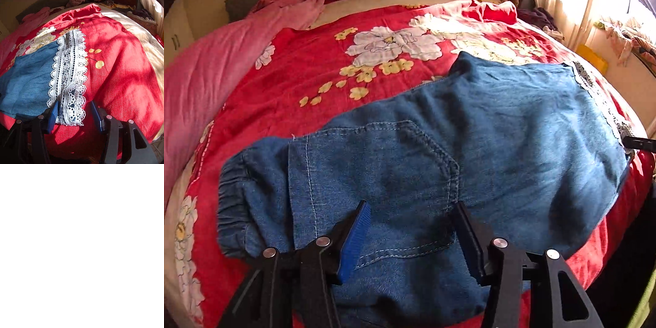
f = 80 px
I need the actual distance from the pants at column 28, row 80 to the surface at column 41, row 101, not the on-screen one.
Answer:
0.082 m.
The surface at column 126, row 75 is how far from the camera?
Answer:
0.104 m.
If I'm looking through this camera, how far away is the pants at column 28, row 80?
Answer:
0.164 m.
